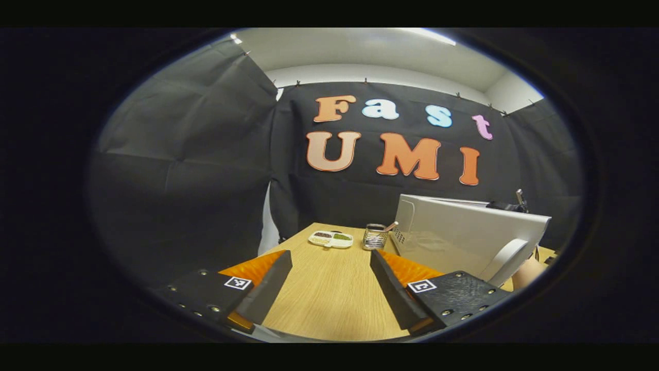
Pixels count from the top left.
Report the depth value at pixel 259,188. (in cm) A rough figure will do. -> 98 cm
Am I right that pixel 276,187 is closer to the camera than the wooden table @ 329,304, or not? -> nope
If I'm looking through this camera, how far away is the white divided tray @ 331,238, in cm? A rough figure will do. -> 62 cm
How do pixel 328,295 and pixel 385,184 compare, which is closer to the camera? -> pixel 328,295
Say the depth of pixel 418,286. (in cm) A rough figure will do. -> 7 cm
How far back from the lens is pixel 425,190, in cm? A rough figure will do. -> 84 cm
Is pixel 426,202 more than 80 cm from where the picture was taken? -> nope
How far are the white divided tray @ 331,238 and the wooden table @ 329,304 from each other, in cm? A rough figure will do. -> 38 cm
